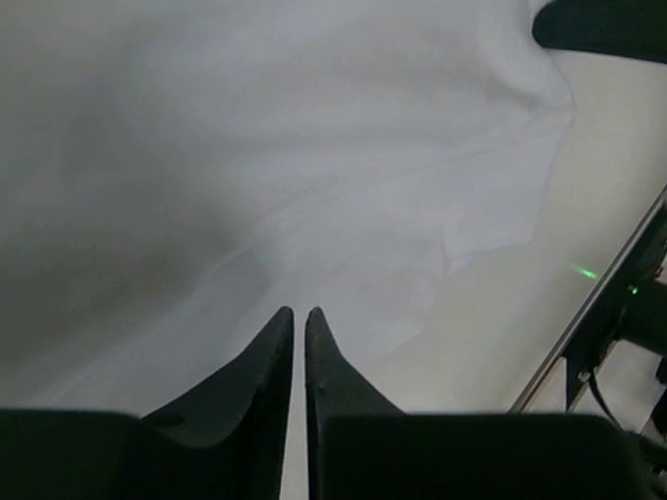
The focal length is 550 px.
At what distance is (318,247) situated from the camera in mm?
199

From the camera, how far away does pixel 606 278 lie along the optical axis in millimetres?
476

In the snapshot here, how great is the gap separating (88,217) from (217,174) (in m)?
0.038

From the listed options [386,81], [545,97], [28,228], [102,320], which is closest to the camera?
[28,228]

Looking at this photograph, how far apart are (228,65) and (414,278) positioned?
139 millimetres

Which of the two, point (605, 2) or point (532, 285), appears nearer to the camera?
point (605, 2)

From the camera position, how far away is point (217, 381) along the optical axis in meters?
0.093

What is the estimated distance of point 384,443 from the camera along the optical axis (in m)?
0.033

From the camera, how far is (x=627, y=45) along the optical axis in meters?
0.210

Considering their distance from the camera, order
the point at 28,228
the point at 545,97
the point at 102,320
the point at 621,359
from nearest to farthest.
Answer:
the point at 28,228, the point at 102,320, the point at 545,97, the point at 621,359

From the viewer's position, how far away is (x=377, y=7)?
0.579 ft

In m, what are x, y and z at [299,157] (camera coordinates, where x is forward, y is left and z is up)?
(0.177, 0.011, 0.030)

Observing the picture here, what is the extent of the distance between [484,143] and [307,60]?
0.118m

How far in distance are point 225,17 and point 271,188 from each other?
5.2cm

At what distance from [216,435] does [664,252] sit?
60.0 cm

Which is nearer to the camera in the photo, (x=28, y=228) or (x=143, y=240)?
(x=28, y=228)

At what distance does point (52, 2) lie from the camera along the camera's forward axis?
0.374ft

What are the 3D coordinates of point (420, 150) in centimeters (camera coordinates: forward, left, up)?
(22.0, -3.5, 4.0)

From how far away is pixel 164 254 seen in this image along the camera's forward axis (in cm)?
15.3

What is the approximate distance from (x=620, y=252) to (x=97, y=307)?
461 mm

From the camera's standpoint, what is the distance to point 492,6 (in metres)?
0.214

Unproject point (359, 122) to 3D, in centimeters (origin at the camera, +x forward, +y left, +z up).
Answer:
(18.9, -0.9, 4.4)

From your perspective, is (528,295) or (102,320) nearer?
(102,320)
